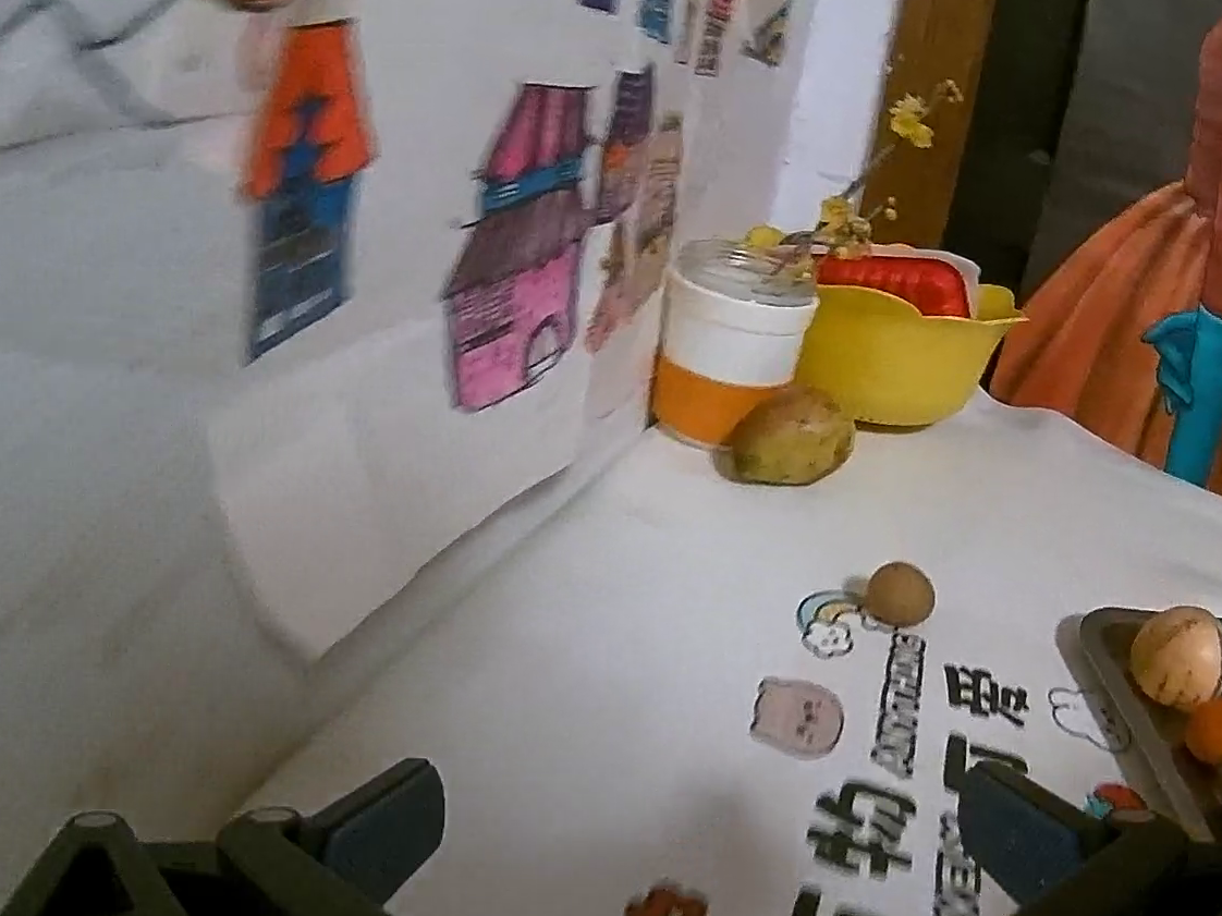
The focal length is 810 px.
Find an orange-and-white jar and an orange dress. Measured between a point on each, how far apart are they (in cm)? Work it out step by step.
Orange-and-white jar: pixel (738, 315), depth ≈ 41.1 cm
Orange dress: pixel (1217, 241), depth ≈ 71.4 cm
Difference across the image ≈ 60.6 cm
Depth difference = 71.4 − 41.1 = 30.3 cm
Total distance = √(difference across the image² + depth difference²) = √(60.6² + 30.3²) = 67.8 cm
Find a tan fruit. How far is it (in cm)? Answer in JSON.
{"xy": [1181, 659], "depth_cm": 30.2}
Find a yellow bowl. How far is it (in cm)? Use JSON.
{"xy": [890, 364], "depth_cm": 48.1}
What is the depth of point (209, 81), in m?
0.12
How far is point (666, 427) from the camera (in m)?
0.46
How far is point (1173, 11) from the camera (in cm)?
60.0
